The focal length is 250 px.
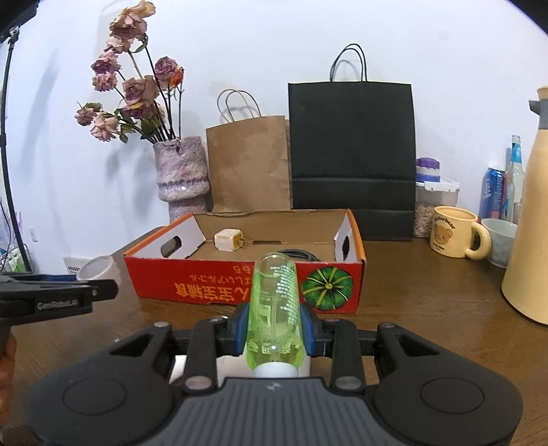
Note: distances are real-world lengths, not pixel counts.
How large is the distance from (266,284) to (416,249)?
41.2 cm

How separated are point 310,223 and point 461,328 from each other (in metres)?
0.33

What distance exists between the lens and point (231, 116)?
57.4 cm

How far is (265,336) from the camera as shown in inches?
4.30

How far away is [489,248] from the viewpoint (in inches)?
12.94

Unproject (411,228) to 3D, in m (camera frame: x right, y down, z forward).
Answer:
(0.282, -0.039, 0.471)

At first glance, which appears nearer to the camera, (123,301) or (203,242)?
(123,301)

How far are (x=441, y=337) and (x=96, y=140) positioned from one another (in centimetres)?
106.2

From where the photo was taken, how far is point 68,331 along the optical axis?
10.42 inches

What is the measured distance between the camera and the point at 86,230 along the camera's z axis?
2.809ft

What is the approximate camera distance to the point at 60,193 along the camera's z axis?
823 millimetres

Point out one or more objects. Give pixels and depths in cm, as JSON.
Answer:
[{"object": "paper bags", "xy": [353, 151], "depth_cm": 45.1}, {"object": "bear mug", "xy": [452, 237], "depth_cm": 38.3}, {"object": "vase", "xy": [182, 172], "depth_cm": 54.0}]

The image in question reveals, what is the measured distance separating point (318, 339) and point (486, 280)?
39.2 centimetres

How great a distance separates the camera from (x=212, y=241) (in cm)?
54.0

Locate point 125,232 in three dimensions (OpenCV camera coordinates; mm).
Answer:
(-537, -56, 802)

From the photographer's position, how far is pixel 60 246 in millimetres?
954

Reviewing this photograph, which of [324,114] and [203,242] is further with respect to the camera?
[203,242]

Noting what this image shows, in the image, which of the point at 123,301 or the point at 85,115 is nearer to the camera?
the point at 123,301
